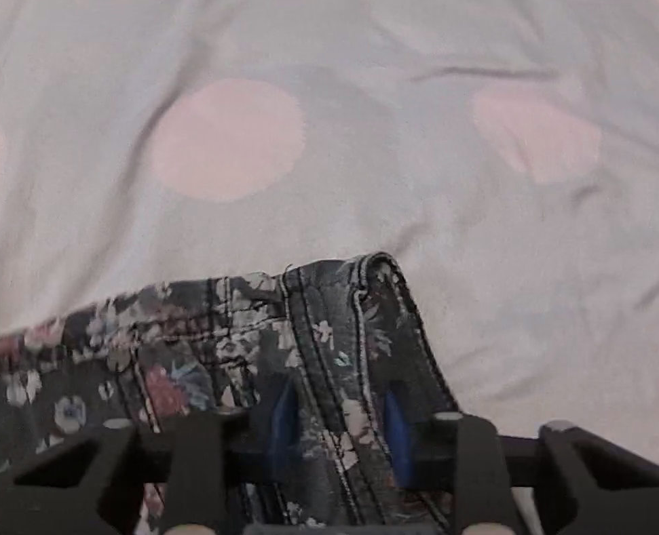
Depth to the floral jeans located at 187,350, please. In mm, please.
132
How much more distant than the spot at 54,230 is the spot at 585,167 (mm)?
23
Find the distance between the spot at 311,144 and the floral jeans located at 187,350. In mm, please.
84
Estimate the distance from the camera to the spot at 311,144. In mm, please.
174
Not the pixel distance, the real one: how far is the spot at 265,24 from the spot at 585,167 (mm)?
147
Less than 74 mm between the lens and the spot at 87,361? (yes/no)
no
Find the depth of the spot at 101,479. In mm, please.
66
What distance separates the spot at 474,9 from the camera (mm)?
218
